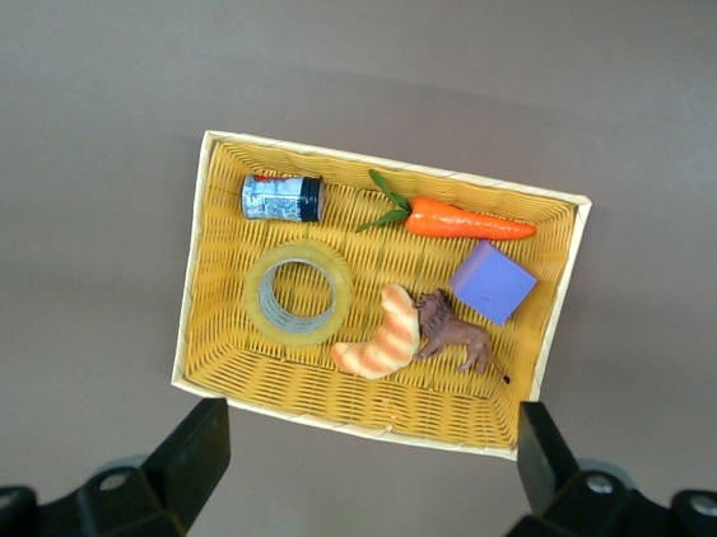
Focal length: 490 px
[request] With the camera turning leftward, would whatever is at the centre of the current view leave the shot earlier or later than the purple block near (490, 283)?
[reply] Later
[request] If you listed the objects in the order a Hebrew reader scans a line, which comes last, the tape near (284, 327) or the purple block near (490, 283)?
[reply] The tape
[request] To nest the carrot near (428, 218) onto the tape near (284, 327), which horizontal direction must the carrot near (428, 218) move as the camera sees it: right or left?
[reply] Left
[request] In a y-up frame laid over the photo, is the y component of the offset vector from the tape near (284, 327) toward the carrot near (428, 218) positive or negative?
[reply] Positive
